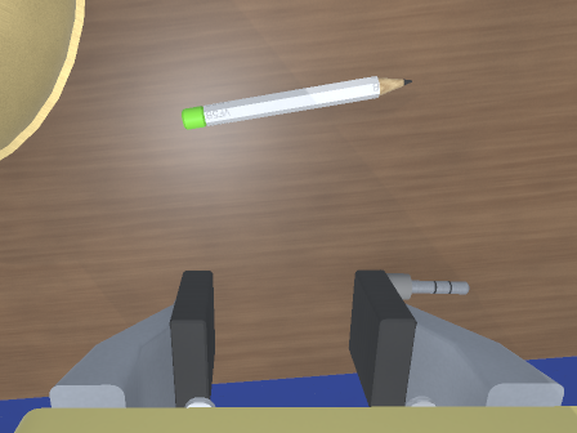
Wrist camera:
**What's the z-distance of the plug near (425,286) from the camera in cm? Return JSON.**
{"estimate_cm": 25.3}

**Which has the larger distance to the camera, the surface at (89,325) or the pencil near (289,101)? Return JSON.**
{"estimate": "surface at (89,325)"}

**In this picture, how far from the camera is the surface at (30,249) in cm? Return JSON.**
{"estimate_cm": 24.0}

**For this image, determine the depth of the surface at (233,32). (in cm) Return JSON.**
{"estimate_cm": 21.3}

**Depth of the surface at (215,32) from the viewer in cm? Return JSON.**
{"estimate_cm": 21.2}

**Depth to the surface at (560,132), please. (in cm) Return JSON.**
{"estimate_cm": 24.0}

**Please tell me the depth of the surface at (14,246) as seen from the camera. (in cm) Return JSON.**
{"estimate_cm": 23.9}

